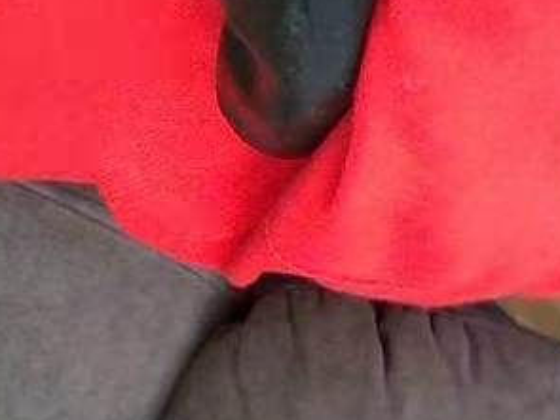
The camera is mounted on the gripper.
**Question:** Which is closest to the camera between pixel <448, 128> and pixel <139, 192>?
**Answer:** Pixel <448, 128>, by the look of it.

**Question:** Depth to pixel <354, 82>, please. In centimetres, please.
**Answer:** The depth is 7.3 centimetres.

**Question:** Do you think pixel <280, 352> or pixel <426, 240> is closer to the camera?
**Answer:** pixel <426, 240>

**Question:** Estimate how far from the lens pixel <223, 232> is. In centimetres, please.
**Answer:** Maybe 11.9 centimetres.

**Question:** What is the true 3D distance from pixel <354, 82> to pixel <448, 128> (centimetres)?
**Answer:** 1.1 centimetres or so.

